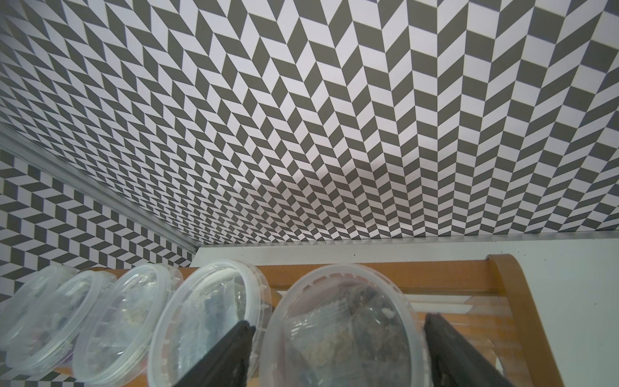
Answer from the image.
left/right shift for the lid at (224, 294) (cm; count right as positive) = -6.3
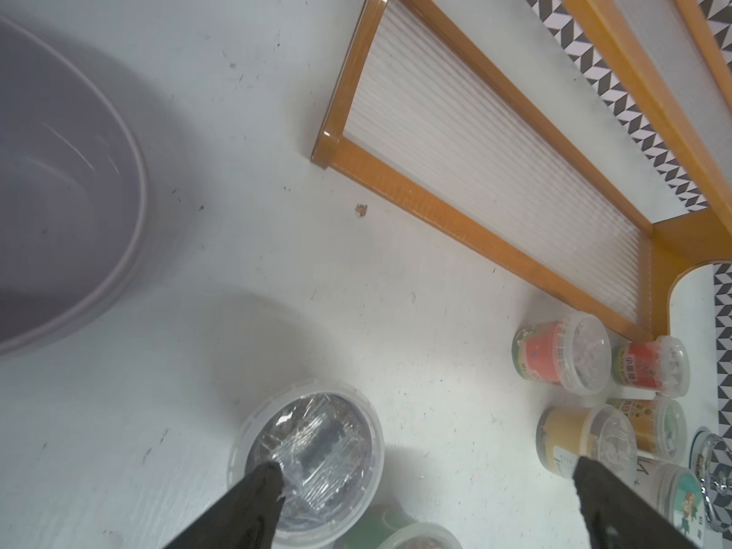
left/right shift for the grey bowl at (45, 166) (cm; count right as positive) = -18.1
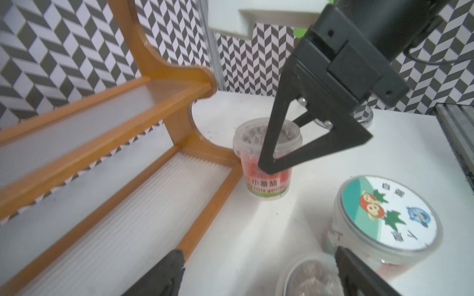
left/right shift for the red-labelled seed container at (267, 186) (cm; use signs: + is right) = 2.1
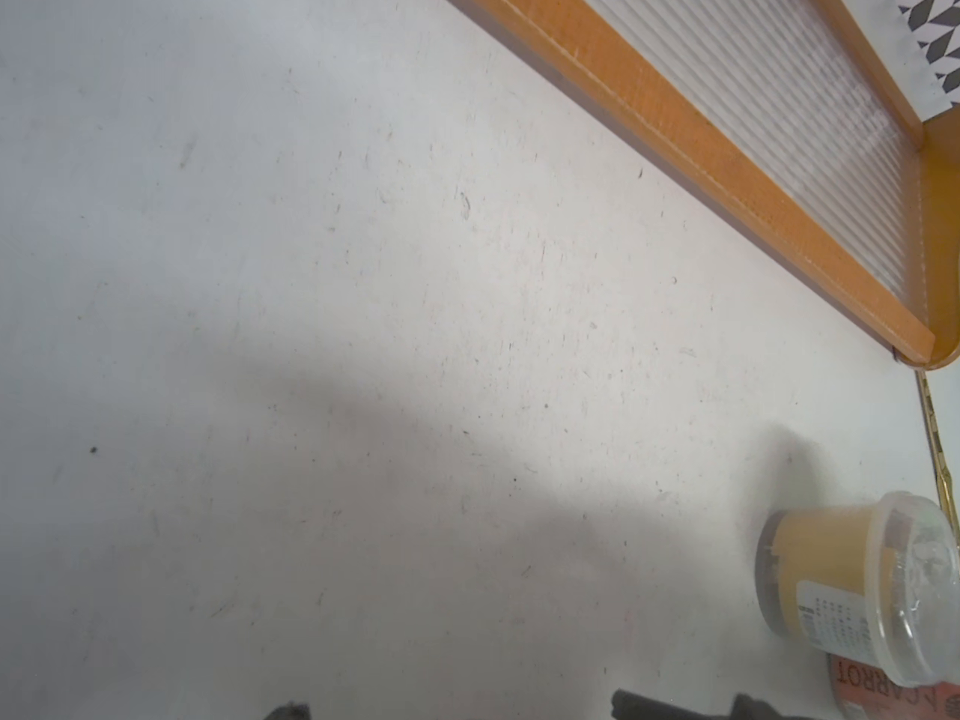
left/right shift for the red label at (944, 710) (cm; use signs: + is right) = 22.2
